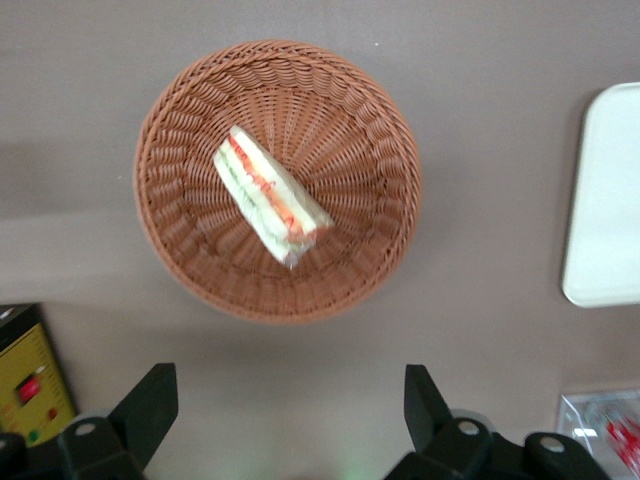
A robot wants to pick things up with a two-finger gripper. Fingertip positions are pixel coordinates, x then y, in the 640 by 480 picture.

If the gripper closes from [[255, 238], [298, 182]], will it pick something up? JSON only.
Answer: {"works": true}

